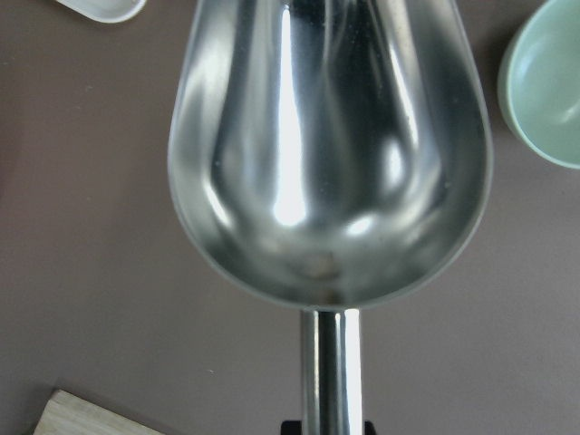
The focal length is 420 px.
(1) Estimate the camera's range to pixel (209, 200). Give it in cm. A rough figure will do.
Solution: Approximately 13 centimetres.
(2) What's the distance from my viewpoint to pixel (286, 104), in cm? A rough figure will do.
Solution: I'd say 13 centimetres.
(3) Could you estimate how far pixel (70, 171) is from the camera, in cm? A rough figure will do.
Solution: About 38 centimetres from the camera.
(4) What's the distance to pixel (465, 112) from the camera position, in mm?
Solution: Roughly 201 millimetres from the viewpoint.
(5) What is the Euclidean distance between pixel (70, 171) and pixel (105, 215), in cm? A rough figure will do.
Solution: That's roughly 5 centimetres.
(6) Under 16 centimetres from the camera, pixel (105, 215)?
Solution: no
